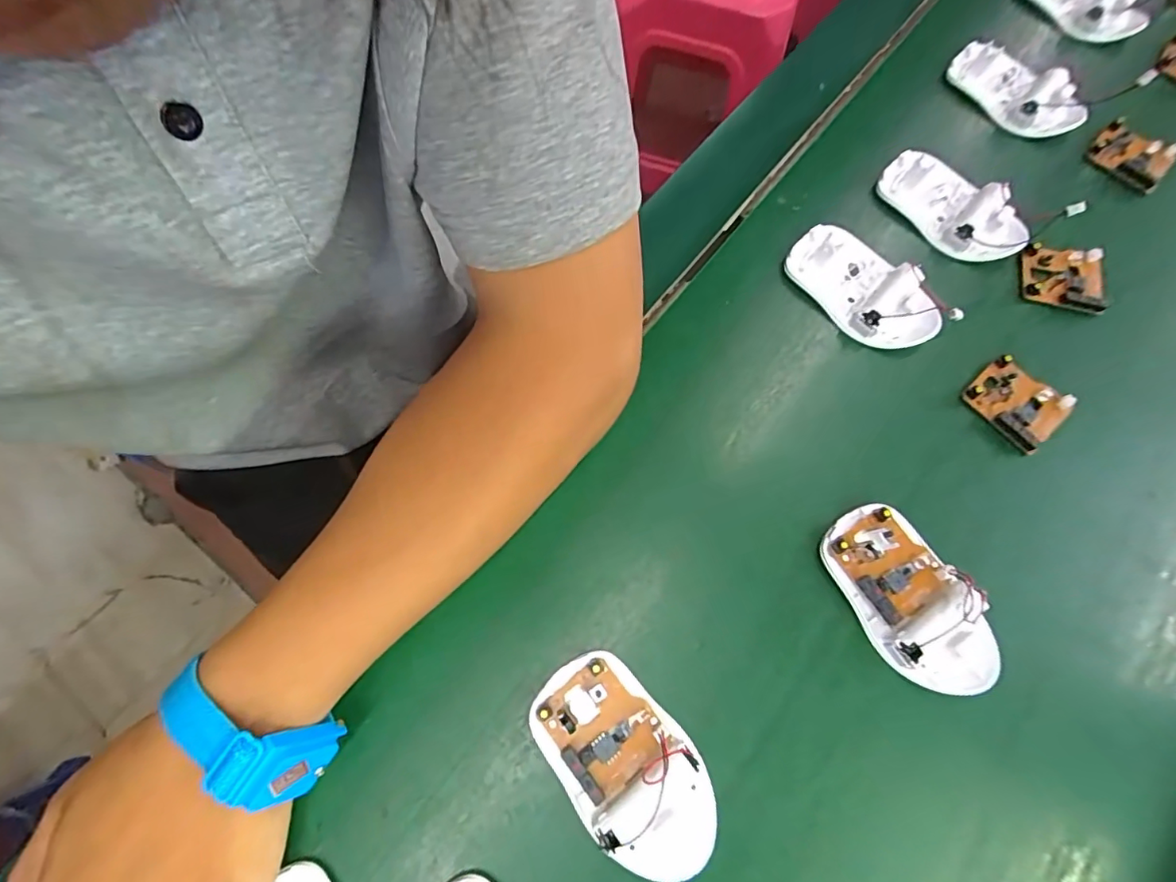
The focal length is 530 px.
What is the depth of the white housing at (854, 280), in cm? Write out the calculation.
Edges: (788, 252), (941, 331)
Actual size ~ 10.6 cm
Size in pixels = sqrt((941 - 788)**2 + (331 - 252)**2) = 172 px
Depth = focal length * actual size / size in pixels = 530 * 10.6 / 172 = 32.7 cm
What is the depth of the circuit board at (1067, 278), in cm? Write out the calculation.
Edges: (1018, 277), (1104, 277)
Actual size ~ 5.5 cm
Size in pixels = 1104 - 1018 = 86 px
Depth = focal length * actual size / size in pixels = 530 * 5.5 / 86 = 33.9 cm
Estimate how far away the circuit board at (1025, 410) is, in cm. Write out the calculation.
Edges: (981, 368), (1055, 433)
Actual size ~ 5.7 cm
Size in pixels = sqrt((1055 - 981)**2 + (433 - 368)**2) = 98 px
Depth = focal length * actual size / size in pixels = 530 * 5.7 / 98 = 30.8 cm
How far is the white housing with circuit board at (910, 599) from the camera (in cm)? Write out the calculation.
Edges: (832, 524), (994, 686)
Actual size ~ 11.7 cm
Size in pixels = sqrt((994 - 832)**2 + (686 - 524)**2) = 229 px
Depth = focal length * actual size / size in pixels = 530 * 11.7 / 229 = 27.1 cm
